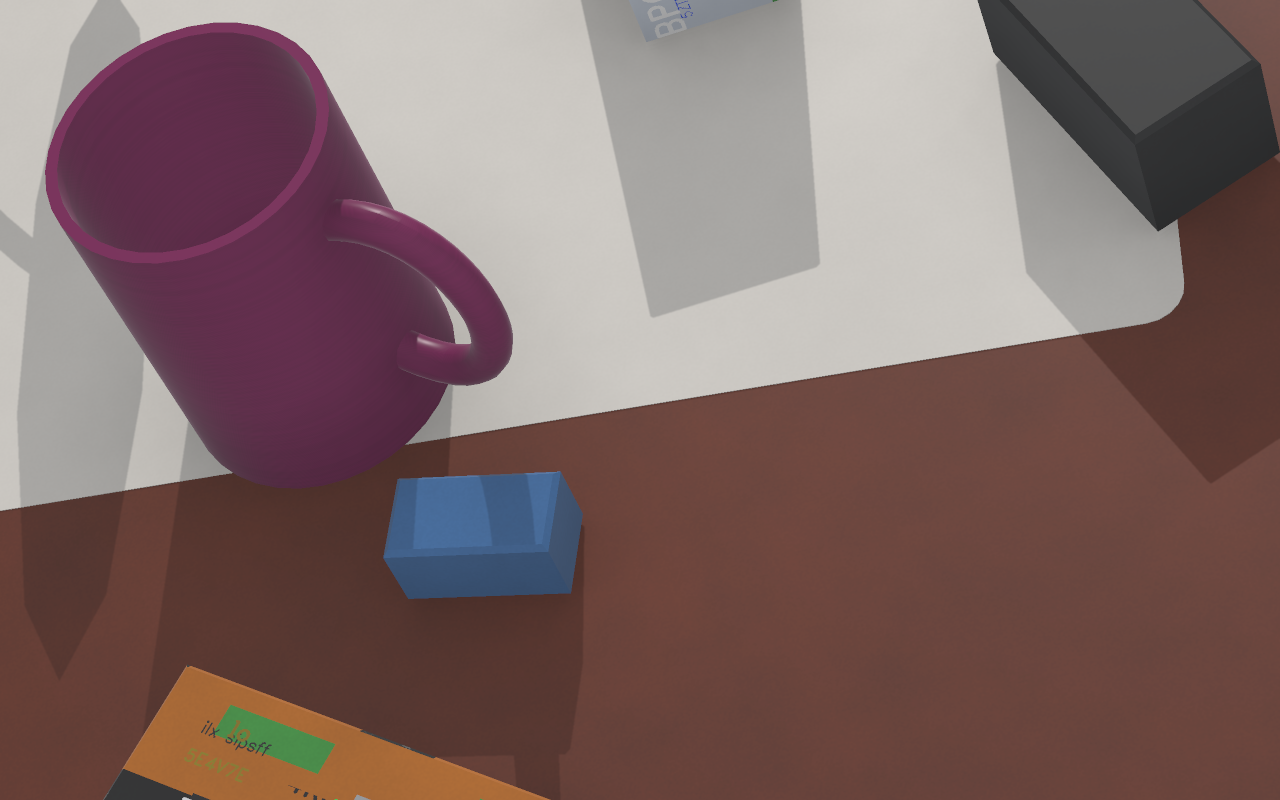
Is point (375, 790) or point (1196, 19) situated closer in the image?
point (375, 790)

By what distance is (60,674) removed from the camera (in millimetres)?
932

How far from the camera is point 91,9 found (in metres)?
1.057

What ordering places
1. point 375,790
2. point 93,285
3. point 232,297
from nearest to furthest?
point 375,790
point 232,297
point 93,285

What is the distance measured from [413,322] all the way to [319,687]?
0.300 ft

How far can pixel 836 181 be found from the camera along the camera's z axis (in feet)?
3.124

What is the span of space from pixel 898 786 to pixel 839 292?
139 millimetres

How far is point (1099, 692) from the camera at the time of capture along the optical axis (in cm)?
85.2

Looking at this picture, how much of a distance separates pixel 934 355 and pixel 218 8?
245mm

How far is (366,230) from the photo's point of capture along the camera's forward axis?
87.4 cm

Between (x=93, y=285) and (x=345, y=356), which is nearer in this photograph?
(x=345, y=356)

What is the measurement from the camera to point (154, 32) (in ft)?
3.429

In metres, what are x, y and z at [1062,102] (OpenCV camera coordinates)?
(0.102, -0.072, 0.926)

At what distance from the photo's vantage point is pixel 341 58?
40.19 inches

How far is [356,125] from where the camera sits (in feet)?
3.301

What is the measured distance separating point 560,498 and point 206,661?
3.84 inches

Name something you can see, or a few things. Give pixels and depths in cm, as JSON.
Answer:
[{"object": "mug", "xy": [284, 293], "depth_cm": 88.5}]

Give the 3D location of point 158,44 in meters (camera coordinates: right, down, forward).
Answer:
(-0.114, -0.084, 0.906)
